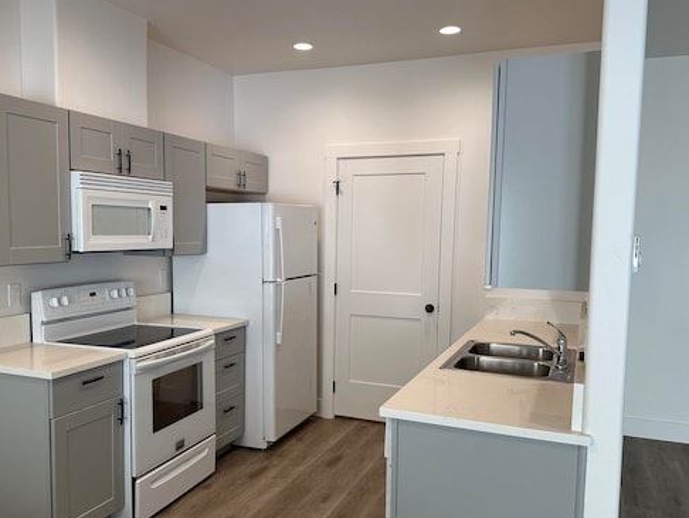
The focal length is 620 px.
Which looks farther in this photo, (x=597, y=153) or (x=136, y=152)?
(x=136, y=152)

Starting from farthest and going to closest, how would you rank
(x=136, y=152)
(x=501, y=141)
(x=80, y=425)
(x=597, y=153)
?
(x=136, y=152)
(x=80, y=425)
(x=501, y=141)
(x=597, y=153)

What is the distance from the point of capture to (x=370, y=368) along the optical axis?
483 centimetres

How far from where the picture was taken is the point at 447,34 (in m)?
4.05

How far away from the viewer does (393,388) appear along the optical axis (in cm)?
478

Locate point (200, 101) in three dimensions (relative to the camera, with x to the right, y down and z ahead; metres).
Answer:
(-1.08, -1.18, 4.66)

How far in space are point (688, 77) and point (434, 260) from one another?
82.6 inches

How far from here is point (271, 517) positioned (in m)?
3.19

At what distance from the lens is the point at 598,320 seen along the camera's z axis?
5.97 ft

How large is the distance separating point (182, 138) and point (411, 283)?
6.49 ft

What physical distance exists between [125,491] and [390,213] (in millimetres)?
2708

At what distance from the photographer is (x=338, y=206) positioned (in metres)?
4.87

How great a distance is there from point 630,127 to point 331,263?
3269 millimetres

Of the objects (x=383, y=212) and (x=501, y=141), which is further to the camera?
(x=383, y=212)

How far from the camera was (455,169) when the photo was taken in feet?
14.9

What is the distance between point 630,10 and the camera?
5.77 feet

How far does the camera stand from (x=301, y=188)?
4971 millimetres

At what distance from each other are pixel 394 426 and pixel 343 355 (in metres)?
2.81

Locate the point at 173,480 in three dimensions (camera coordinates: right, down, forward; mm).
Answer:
(-929, 1204, 3279)

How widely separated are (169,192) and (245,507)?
6.08 feet

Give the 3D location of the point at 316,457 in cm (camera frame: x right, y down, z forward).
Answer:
(-18, 131, 405)

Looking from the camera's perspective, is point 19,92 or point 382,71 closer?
point 19,92

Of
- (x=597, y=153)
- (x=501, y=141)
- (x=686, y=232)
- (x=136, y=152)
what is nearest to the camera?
(x=597, y=153)
